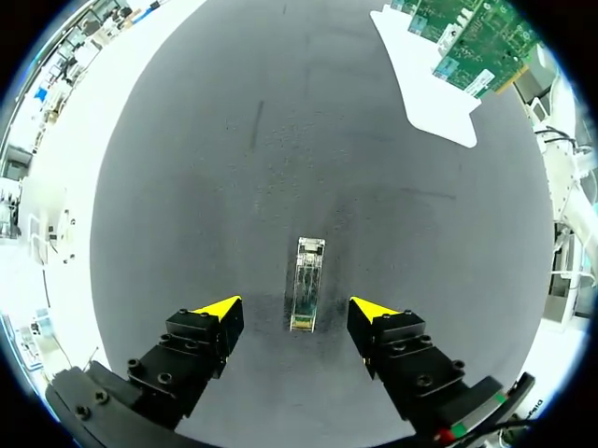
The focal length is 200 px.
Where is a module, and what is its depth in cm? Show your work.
Pixel: (308, 285)
Endpoints: (293, 282), (320, 285)
Span in the image = sqrt((320 - 293)^2 + (285 - 282)^2) = 27 px
Physical span ≈ 1.6 cm
Distance = focal length * physical span / span in the image = 200 * 1.6 / 27 = 11.9 cm
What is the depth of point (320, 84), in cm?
12.3
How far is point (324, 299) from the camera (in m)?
0.112
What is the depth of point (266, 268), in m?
0.113
